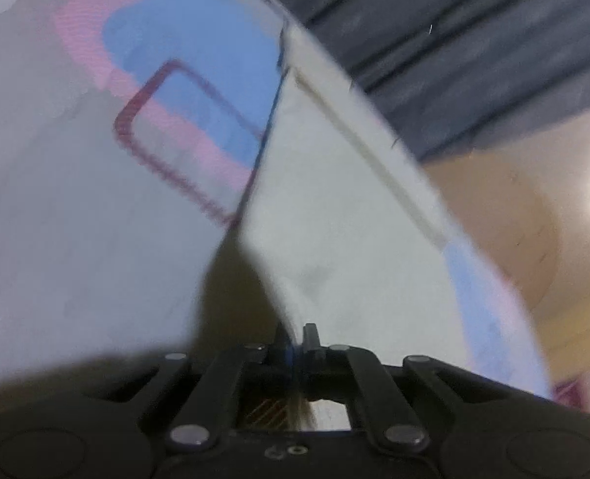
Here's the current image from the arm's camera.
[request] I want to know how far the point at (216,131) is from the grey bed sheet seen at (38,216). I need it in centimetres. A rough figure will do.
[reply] 14 cm
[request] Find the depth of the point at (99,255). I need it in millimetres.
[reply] 134 mm
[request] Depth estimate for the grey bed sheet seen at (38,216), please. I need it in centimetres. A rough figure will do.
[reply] 12 cm
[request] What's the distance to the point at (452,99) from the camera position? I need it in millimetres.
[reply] 1361 mm
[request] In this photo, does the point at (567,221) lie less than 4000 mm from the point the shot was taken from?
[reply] Yes
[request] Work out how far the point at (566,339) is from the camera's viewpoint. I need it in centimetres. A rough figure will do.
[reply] 227 cm
